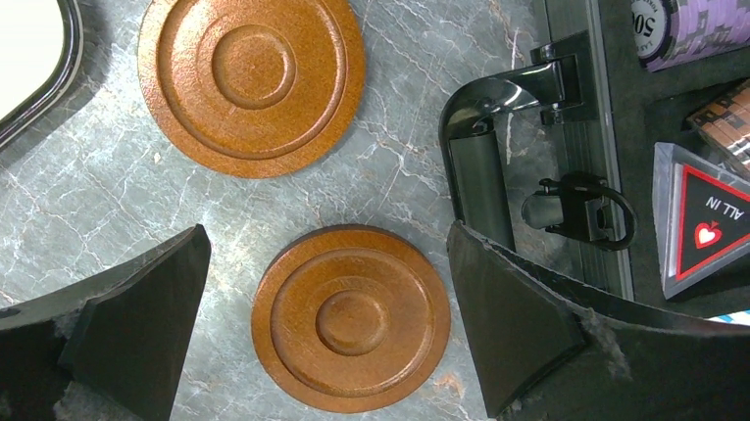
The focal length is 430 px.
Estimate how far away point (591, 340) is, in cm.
6.8
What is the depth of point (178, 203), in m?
0.228
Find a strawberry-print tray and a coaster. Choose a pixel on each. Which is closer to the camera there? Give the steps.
Strawberry-print tray: pixel (0, 33), depth ~ 20.5 cm
Coaster: pixel (350, 318), depth ~ 23.6 cm
Comparison: 20.5 < 23.6
Closer: strawberry-print tray
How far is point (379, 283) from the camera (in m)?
0.229
